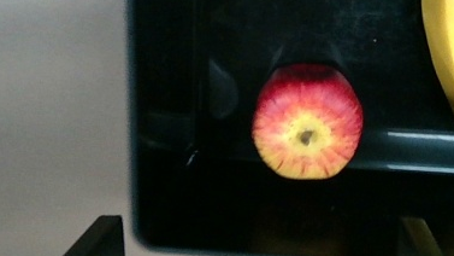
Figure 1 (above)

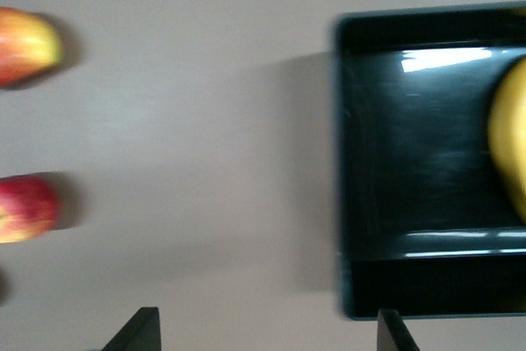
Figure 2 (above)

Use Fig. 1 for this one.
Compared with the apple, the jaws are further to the left in the image.
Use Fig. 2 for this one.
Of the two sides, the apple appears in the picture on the left.
